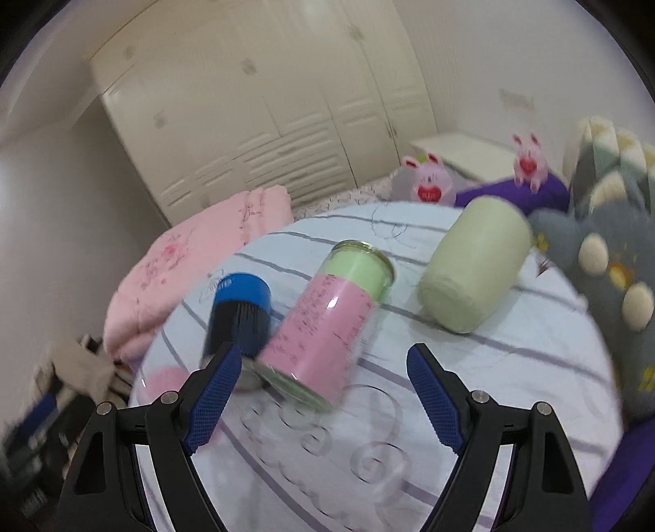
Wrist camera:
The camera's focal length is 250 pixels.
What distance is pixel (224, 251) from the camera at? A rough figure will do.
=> 36 in.
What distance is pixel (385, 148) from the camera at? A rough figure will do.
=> 67 in.
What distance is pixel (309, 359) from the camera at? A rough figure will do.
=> 6 in.
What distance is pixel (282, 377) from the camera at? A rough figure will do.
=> 6 in.
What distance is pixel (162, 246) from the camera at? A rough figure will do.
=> 47 in.
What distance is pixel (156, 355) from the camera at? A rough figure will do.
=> 12 in.
